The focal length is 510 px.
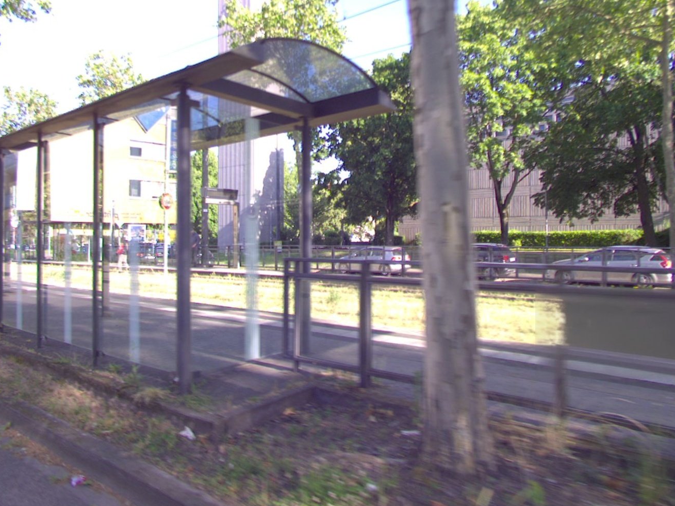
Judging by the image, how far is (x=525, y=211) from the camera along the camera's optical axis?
162ft

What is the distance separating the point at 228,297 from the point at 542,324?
285 inches

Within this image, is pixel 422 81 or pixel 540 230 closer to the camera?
pixel 422 81

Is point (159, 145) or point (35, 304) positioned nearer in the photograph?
point (159, 145)

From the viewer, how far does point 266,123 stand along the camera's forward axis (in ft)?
18.0

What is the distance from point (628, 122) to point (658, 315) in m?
21.2

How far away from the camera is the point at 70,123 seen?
36.8m

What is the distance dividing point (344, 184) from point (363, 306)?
24357 millimetres

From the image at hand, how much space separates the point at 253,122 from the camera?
4.44 meters

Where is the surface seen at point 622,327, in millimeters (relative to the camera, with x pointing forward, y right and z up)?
(7842, 4205, -1069)

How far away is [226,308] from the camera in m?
10.7

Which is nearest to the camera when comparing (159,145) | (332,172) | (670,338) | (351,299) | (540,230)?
(159,145)

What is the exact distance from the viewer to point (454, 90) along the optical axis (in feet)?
8.30

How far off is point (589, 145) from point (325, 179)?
17.2 metres

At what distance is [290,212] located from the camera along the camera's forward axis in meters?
52.3

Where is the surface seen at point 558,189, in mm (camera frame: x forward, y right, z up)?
(35024, 14795, 4136)

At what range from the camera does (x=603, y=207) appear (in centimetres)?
3914

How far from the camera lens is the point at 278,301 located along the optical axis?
37.9 ft

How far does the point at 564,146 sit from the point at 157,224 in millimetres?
60585

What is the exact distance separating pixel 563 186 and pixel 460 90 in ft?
118

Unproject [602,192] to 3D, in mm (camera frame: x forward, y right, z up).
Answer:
(38466, 19418, 4349)

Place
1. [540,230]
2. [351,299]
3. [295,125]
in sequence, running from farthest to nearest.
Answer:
[540,230]
[351,299]
[295,125]

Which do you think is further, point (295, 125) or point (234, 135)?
point (234, 135)
